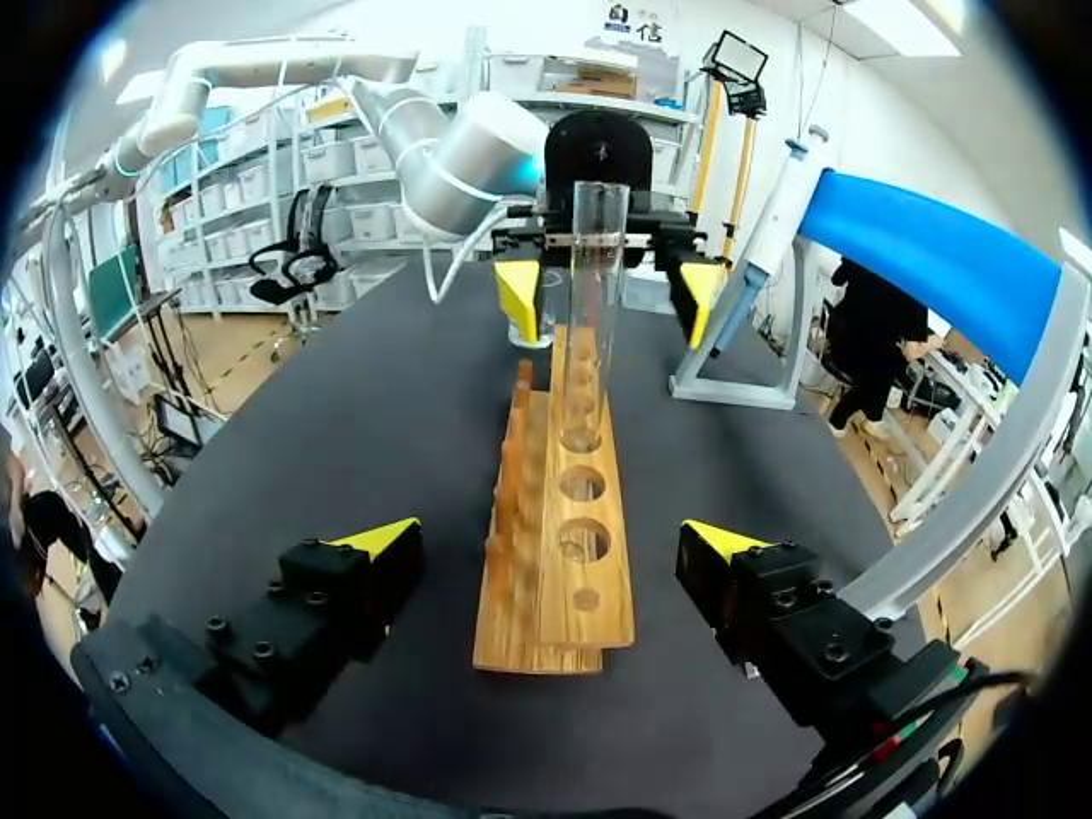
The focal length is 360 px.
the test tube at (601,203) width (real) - 1.9 cm
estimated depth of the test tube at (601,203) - 12.0 cm
